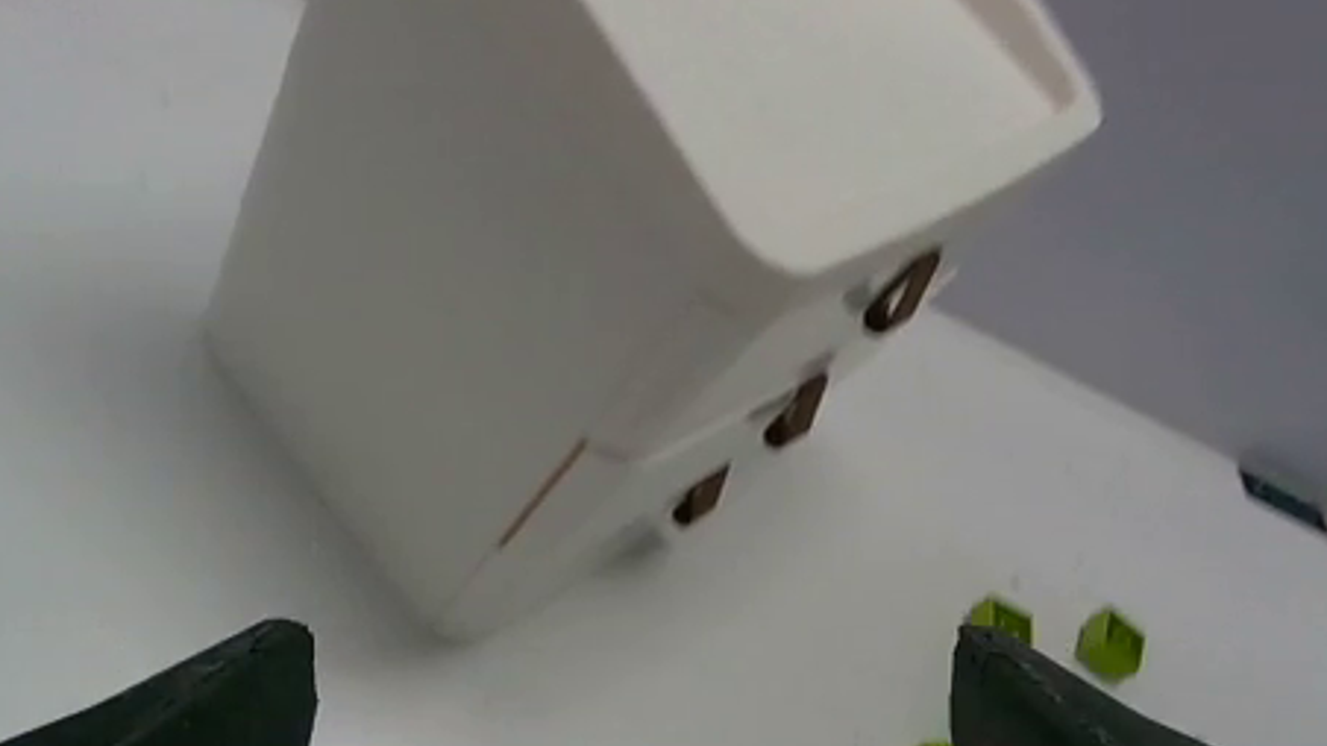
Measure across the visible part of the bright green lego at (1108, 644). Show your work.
Physical size ≈ 4.1 cm
Endpoints: (1084, 625), (1139, 669)
Size in the image = √((1139 − 1084)² + (669 − 625)²) = 70 px
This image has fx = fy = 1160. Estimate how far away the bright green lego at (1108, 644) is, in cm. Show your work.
Distance from the camera = focal length × physical size ÷ size in the image = 1160 × 4.1 ÷ 70 = 67.9 cm
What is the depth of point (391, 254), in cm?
40.1
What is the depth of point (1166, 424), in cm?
91.0
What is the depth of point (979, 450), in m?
0.762
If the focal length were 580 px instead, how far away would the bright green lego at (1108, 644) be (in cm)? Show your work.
Distance from the camera = focal length × physical size ÷ size in the image = 580 × 4.1 ÷ 70 = 34.0 cm
